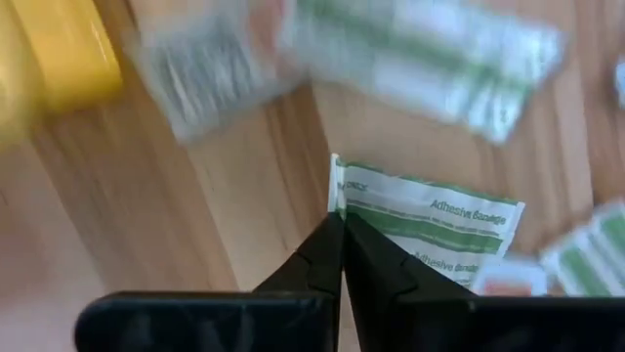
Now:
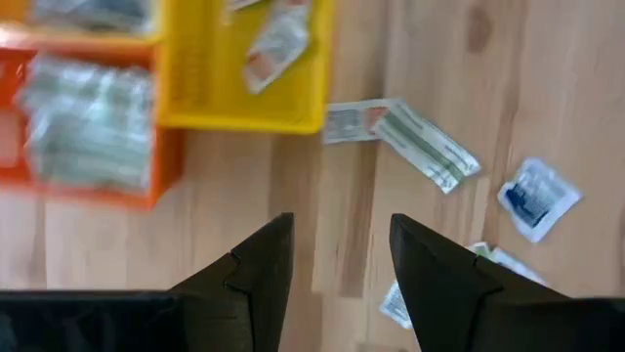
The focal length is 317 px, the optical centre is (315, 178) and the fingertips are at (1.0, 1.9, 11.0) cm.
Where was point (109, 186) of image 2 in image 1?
out of view
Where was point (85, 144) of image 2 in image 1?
out of view
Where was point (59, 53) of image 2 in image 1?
out of view
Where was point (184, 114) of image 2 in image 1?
out of view
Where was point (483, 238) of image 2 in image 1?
[594, 192]
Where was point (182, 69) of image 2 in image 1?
out of view
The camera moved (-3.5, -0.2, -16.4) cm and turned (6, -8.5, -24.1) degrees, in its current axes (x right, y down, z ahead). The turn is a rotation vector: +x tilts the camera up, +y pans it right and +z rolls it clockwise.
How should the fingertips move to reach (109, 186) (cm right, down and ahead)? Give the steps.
Match in image 1: out of view, so can't triangulate
Depth by eye ~ 24.3 cm
Right of the camera = (x - centre x) * depth / focal length = (109 - 315) * 24.3 / 317 = -15.8 cm
Down from the camera = (y - centre y) * depth / focal length = (186 - 178) * 24.3 / 317 = 0.6 cm
From the fingertips = (right, down, depth) - fingertips = (-15.8, 0.6, 24.3) - (1.0, 1.9, 11.0) = (-16.8, -1.3, 13.3) cm
Is that point where the fingertips would close? no
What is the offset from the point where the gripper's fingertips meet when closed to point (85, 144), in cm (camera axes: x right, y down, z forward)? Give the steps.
Match in image 1: out of view, so can't triangulate
Depth by eye ~ 23.5 cm
Right of the camera ~ -17.2 cm
Down from the camera ~ -2.6 cm
From the fingertips = (right, down, depth) - fingertips = (-17.2, -2.6, 23.5) - (1.0, 1.9, 11.0) = (-18.2, -4.5, 12.5) cm
Is that point where the fingertips would close? no
